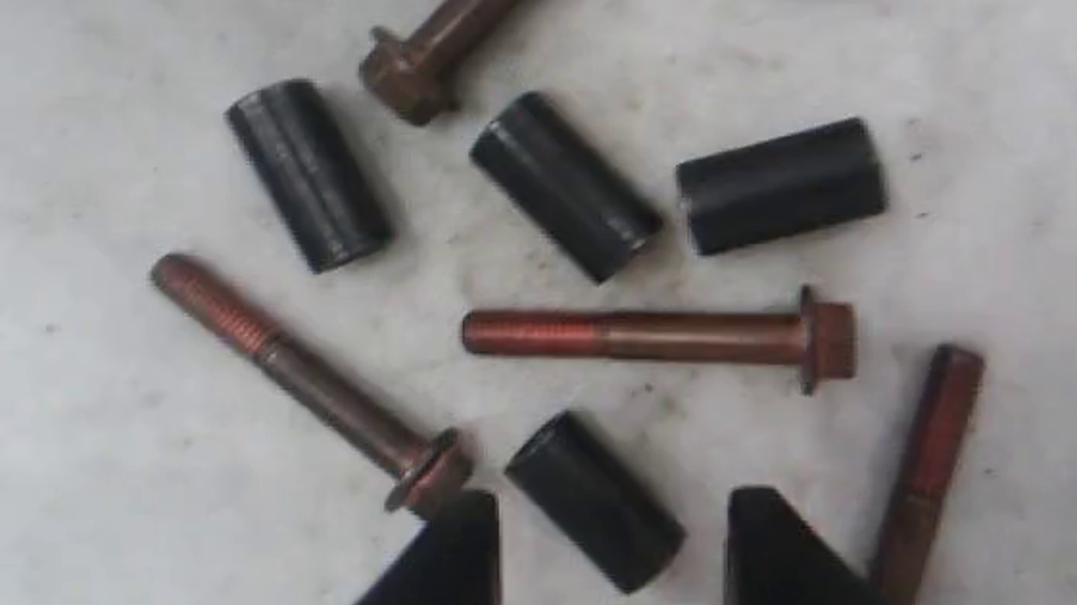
How long is the short black cylindrical sleeve at (592,500) in reality? Measure in centimeters. Just the number. 3.5
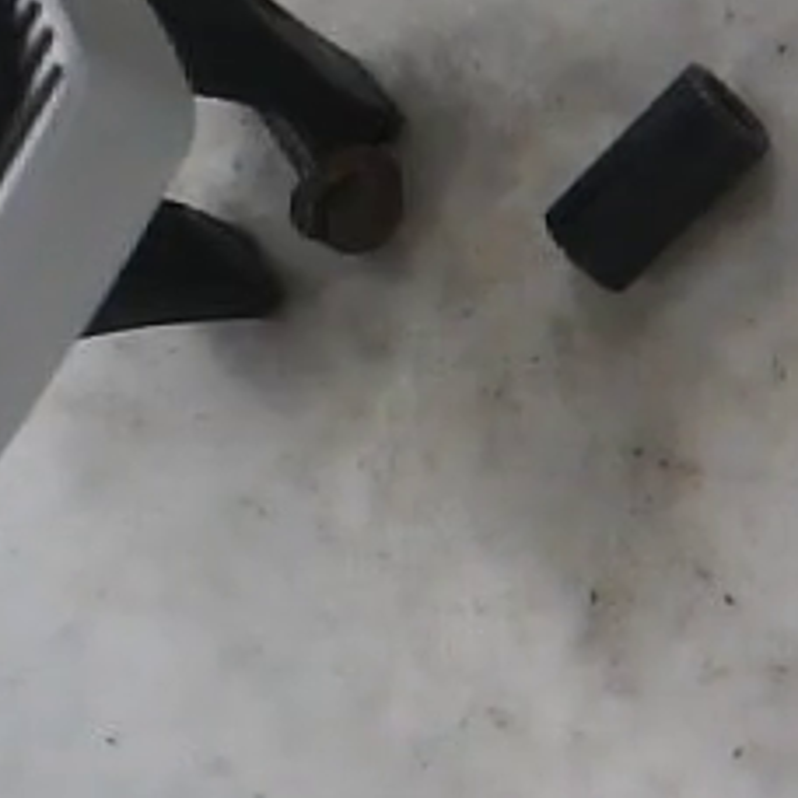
How long is the sleeve at (659,176) in reality? Measure in centimeters. Just the number. 3.6
